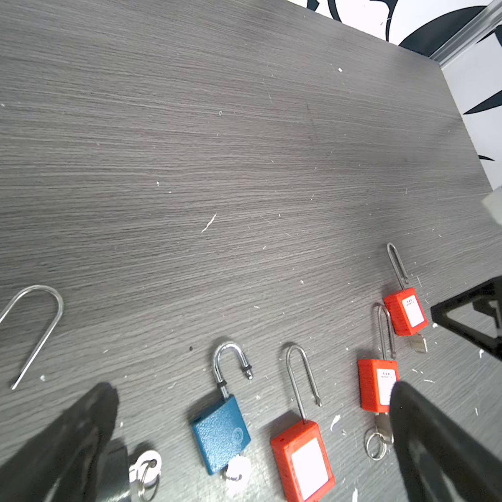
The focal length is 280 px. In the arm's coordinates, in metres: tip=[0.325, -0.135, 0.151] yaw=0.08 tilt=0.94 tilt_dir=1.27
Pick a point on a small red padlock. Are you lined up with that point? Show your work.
Small red padlock: at (379, 375)
Spot straight below the gripper: (161, 381)
Gap right in the image ≈ 0.213 m
Gap up in the image ≈ -0.002 m
Image right, in the arm's axes = (cos(yaw), sin(yaw)) = (cos(0.08), sin(0.08)) = (0.997, 0.080)
Image up, in the arm's axes = (-sin(yaw), cos(yaw)) = (-0.080, 0.997)
Move = gap right × image right + gap up × image up = 0.213 × (0.997, 0.080) + (-0.002) × (-0.080, 0.997) = (0.213, 0.015) m
Target = tip + move = (0.325, -0.135) + (0.213, 0.015) = (0.538, -0.120) m
Distance to move = √(0.213² + 0.015²) = 0.214 m
Lined up (within 0.02 m)? 0.214 ≥ 0.02, so no
